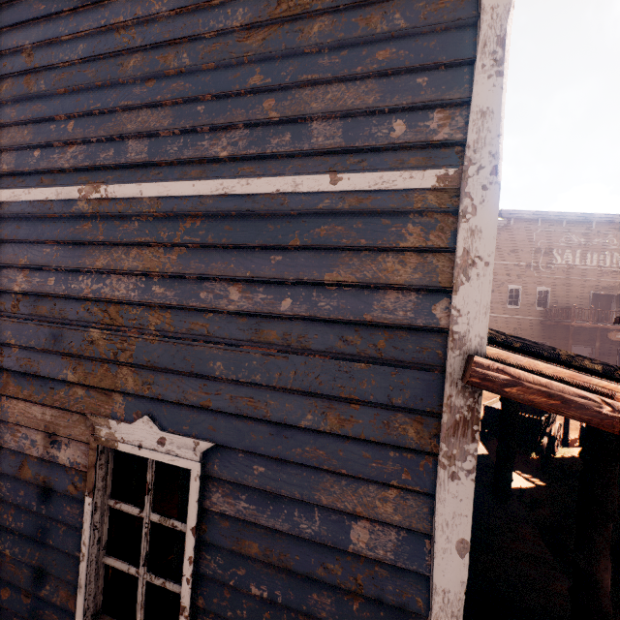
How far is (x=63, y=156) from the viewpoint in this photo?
246 centimetres

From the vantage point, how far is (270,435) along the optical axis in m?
1.91

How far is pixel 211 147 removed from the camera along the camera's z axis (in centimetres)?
207

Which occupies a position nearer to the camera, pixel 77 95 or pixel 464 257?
pixel 464 257

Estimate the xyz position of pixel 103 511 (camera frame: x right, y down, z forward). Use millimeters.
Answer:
(-1547, 1503, 2318)

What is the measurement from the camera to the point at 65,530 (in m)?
2.38

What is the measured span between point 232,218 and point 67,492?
243cm

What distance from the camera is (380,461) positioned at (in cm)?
172

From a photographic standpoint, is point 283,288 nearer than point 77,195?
Yes

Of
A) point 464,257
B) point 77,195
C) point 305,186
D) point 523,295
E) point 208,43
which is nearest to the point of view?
point 464,257

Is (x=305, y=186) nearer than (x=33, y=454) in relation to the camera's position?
Yes

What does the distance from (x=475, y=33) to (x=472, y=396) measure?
1898 mm

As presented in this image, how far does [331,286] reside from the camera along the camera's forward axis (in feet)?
6.00

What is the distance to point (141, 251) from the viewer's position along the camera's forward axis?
2.23 meters

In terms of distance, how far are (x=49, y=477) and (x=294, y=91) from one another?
131 inches

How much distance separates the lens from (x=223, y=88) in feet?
6.72

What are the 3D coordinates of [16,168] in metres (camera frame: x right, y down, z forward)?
(-2.46, -1.19, 2.61)

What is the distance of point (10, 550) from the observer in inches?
99.7

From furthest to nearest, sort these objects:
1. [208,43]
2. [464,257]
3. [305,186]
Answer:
[208,43] > [305,186] > [464,257]

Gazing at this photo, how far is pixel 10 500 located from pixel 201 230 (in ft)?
9.03

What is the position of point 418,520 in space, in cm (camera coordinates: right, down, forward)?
(58, 113, 166)

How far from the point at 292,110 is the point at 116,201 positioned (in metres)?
1.44

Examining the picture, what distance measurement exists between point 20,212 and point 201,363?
2.11m
